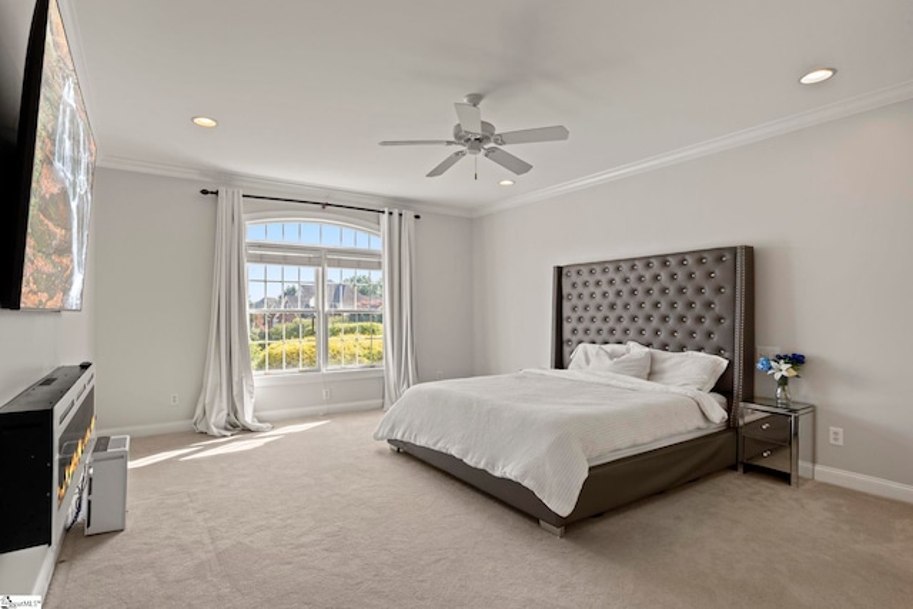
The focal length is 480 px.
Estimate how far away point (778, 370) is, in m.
3.45
